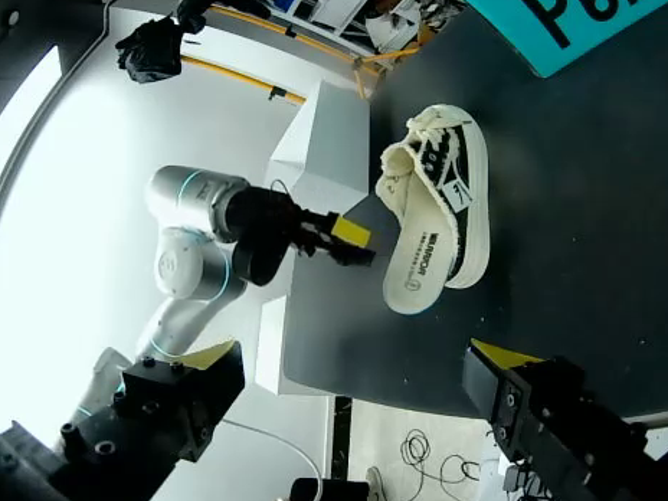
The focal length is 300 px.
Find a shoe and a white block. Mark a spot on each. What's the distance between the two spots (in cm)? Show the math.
Shoe: pixel (438, 208), depth ≈ 32.5 cm
White block: pixel (327, 136), depth ≈ 59.3 cm
Gap in the image plane ≈ 23.1 cm
Depth gap = 59.3 - 32.5 = 26.8 cm
Distance = √(gap in the image plane² + depth gap²) = √(23.1² + 26.8²) = 35.4 cm
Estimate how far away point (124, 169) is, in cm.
135.3
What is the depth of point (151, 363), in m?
0.070
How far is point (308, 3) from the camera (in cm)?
195.2
